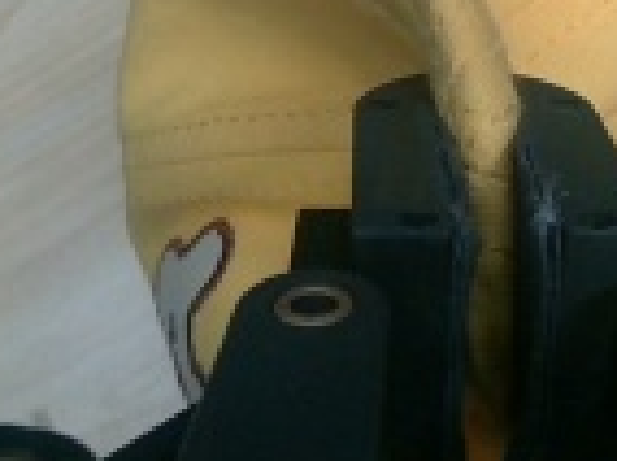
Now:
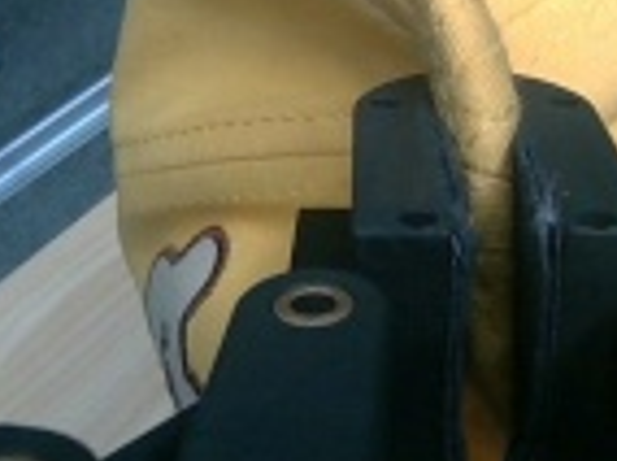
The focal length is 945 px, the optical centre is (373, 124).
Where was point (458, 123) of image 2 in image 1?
moved
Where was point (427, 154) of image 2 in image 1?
moved
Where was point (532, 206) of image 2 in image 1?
on the gripper
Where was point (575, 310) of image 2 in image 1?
on the gripper
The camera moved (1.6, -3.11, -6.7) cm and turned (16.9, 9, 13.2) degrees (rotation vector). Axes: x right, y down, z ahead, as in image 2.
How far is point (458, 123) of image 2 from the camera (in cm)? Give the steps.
Same point in image 1: it moved, so can't triangulate
Depth ≈ 9.7 cm
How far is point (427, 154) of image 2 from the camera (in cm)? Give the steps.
Same point in image 1: it moved, so can't triangulate
Depth ≈ 9.3 cm
